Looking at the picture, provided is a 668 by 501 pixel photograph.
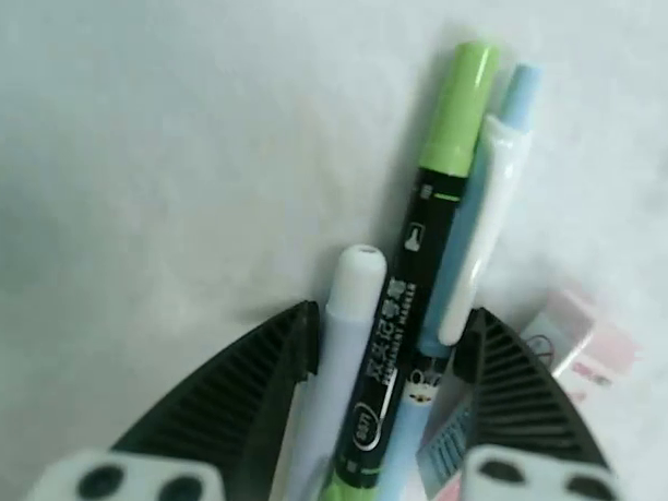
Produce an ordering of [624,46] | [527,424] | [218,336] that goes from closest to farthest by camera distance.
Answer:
[527,424] → [624,46] → [218,336]

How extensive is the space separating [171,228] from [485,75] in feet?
0.275

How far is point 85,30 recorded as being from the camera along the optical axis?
116 millimetres

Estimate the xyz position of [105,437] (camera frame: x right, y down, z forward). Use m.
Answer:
(-0.067, 0.055, 0.146)

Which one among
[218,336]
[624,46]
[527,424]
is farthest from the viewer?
[218,336]

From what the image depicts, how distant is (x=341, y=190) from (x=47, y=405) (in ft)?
0.345

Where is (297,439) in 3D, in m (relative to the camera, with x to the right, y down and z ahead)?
(-0.010, 0.054, 0.142)

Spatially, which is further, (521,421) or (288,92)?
(288,92)

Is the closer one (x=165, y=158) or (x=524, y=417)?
(x=524, y=417)

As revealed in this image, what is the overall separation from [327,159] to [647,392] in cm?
10.6

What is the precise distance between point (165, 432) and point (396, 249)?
67 millimetres

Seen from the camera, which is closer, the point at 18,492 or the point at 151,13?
the point at 151,13

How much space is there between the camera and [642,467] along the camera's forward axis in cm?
13.7

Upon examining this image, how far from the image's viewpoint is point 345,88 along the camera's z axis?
0.115 metres

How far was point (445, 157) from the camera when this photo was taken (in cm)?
11.3

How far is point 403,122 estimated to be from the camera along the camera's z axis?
117 mm

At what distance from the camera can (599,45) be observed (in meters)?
0.109

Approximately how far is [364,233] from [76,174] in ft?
0.239

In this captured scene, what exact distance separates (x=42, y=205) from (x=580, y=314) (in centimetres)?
13.7

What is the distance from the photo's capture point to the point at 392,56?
4.44 inches

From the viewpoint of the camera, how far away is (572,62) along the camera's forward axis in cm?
11.0

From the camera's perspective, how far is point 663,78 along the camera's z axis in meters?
0.110

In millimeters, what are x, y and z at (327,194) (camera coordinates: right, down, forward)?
(-1, -14, 122)
